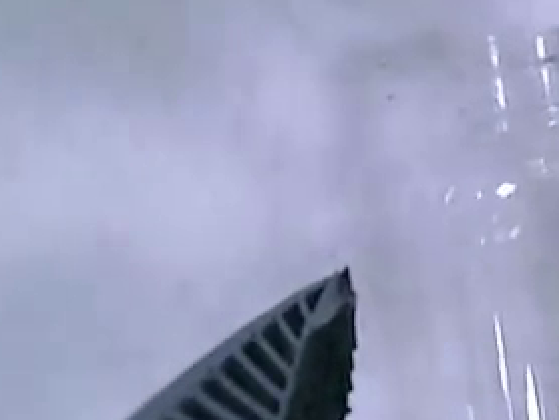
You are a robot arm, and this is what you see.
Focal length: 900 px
How far away does point <261, 213> sit from the point where this was shot, in meters? Just the number. Answer: 0.168
How far back from the lens is point <237, 285>, in meters? Just the number. Answer: 0.172
distance camera point <430, 160>
[meters] Just the number. Answer: 0.167
Any idea how far point <430, 160> is from point <380, 353>, in meters? Just the number. Answer: 0.039
How far does point <480, 391> lie from the point of view of this shot, in meters? Just the number. Answer: 0.179
